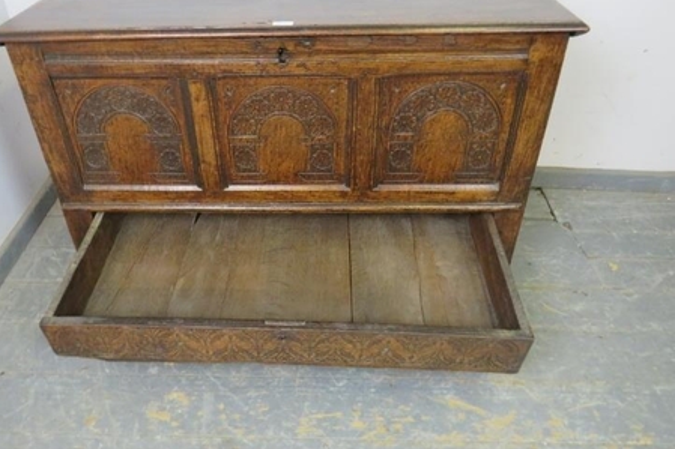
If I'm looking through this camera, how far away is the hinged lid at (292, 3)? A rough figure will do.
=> ~155 cm
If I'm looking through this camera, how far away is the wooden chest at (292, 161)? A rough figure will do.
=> ~160 cm
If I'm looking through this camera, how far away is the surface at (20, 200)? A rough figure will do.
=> ~200 cm
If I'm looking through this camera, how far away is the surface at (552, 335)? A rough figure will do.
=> ~169 cm
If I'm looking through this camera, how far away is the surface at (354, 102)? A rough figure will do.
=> ~151 cm
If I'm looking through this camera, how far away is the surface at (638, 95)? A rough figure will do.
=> ~199 cm
